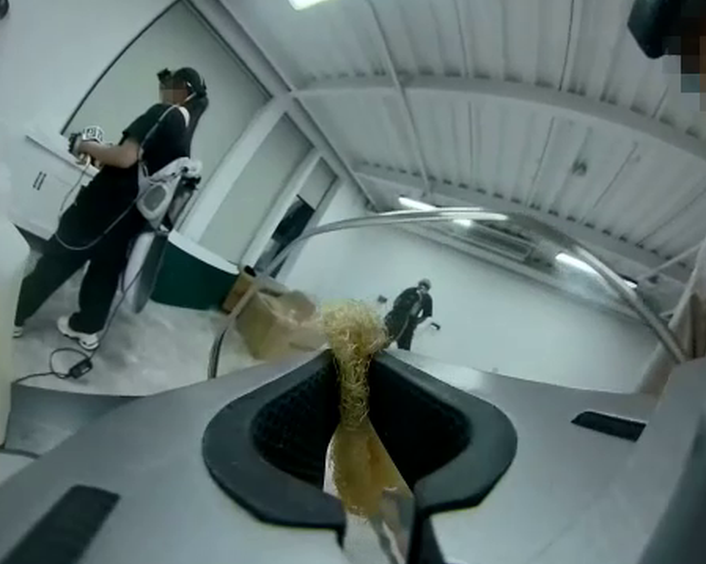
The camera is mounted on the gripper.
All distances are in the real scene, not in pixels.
- est. distance point column 253, row 230 to point column 521, row 344: 4.61 metres
- point column 253, row 230 depth value: 3.20 metres
- distance camera to point column 475, row 278: 4.07 metres
- point column 258, row 142 range from camera: 2.51 metres
